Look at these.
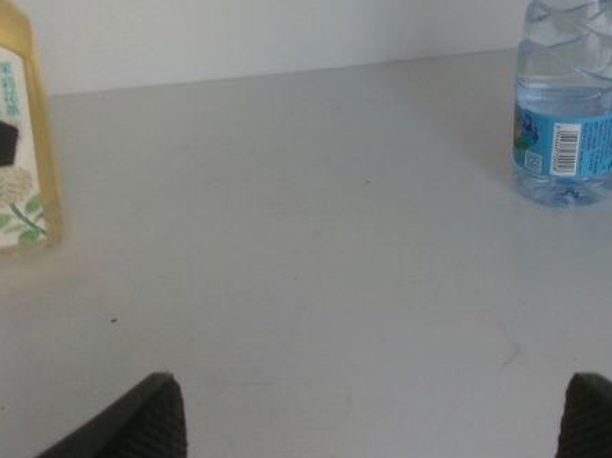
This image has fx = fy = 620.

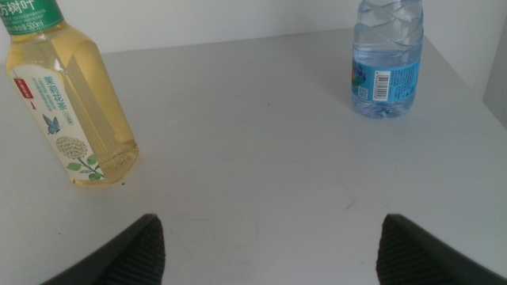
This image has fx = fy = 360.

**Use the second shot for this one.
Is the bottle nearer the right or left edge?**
left

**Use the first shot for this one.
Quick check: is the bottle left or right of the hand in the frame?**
right

